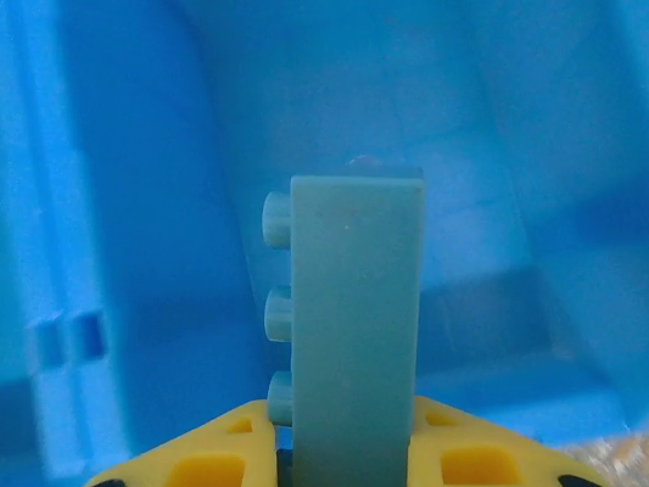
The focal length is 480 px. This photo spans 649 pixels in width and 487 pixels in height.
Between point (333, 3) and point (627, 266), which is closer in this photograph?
point (627, 266)

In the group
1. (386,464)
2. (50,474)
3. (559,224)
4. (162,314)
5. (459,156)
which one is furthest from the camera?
(459,156)

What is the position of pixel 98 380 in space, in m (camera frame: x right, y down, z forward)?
(-0.054, 0.033, 0.114)

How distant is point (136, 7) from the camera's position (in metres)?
0.172

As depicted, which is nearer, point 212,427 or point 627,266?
point 212,427

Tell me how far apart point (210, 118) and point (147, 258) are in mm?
104

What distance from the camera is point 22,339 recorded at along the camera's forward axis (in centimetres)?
23.7

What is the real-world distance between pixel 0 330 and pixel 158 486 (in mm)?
226

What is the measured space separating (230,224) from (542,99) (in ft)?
0.441

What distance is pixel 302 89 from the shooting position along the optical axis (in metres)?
0.224

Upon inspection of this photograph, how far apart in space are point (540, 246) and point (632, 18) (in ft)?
0.327

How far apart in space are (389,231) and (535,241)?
149 millimetres

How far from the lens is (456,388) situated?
0.187m

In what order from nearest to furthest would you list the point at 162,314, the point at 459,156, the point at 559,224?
the point at 162,314, the point at 559,224, the point at 459,156

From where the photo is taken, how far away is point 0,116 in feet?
0.405

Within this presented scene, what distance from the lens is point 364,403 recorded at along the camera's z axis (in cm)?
7.0

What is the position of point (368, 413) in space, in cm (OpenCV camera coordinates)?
(0.7, 2.5, 7.0)

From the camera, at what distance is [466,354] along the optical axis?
8.03 inches

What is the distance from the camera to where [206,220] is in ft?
0.621

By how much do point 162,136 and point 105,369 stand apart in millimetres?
87

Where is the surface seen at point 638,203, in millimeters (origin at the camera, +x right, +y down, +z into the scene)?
(76, -10, 113)

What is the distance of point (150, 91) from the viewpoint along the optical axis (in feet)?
0.546

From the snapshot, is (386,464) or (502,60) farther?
(502,60)
